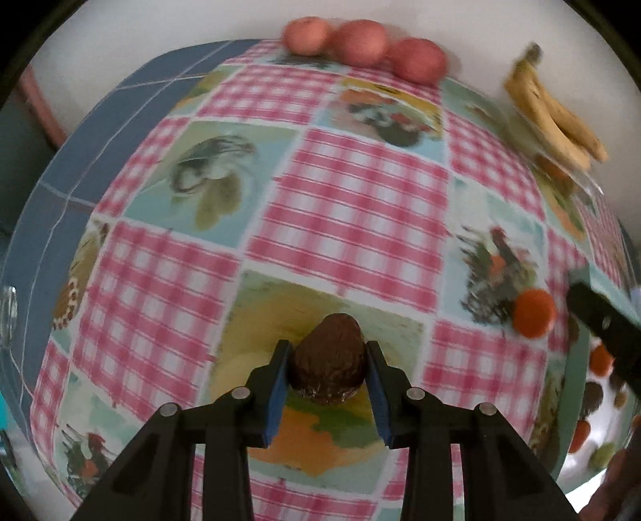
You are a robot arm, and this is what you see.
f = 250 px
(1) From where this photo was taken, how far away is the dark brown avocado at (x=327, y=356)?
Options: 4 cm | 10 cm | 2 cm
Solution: 10 cm
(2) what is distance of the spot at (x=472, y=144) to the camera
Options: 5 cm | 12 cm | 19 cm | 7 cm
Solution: 19 cm
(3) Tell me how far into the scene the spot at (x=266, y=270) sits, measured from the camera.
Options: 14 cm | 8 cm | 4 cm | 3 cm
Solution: 14 cm
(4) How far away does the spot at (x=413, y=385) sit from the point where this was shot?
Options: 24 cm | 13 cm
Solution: 13 cm
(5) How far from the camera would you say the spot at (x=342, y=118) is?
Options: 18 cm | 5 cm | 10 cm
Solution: 18 cm
